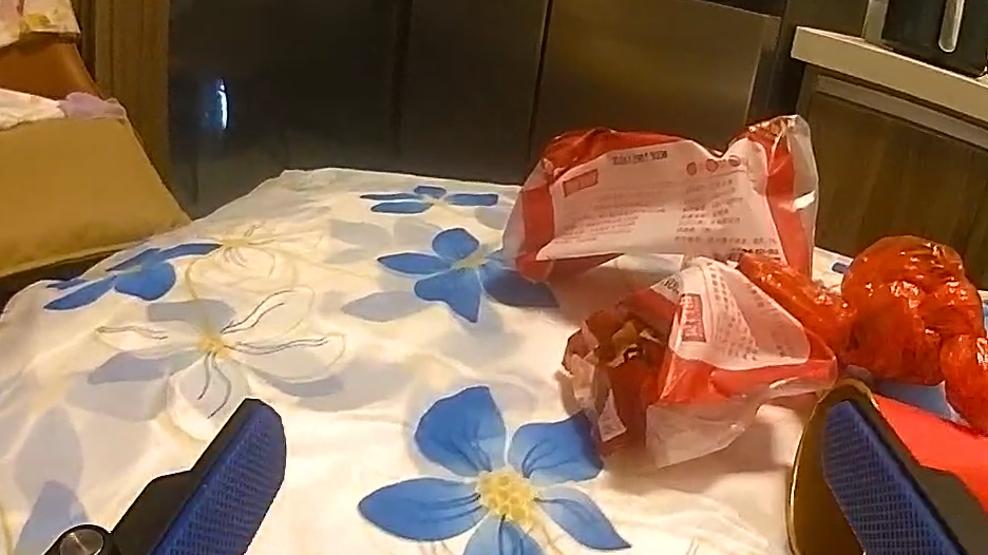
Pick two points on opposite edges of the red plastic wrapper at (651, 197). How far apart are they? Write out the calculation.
Physical span ≈ 14.9 cm
Endpoints: (516, 201), (816, 194)
Apparent span = √((816 - 516)² + (201 - 194)²) = 300 px
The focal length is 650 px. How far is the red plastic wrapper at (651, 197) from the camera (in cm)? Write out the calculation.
Depth = focal length × physical span / apparent span = 650 × 14.9 / 300 = 32.3 cm
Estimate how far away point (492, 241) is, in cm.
41.3
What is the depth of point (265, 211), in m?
0.419
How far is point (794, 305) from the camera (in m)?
0.259
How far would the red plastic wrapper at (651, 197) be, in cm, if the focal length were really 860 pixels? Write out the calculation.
Depth = focal length × physical span / apparent span = 860 × 14.9 / 300 = 42.7 cm
